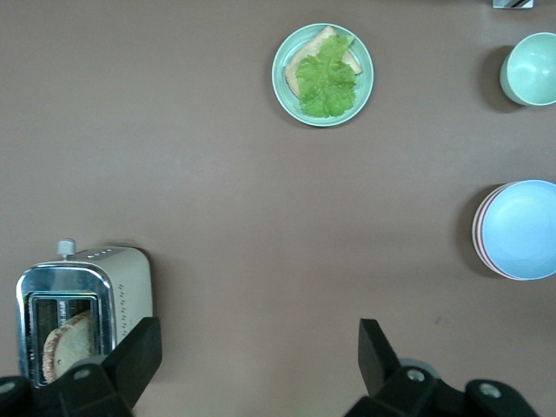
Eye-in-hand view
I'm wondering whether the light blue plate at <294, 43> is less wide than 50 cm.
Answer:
Yes.
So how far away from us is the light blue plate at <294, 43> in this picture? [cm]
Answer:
66.0
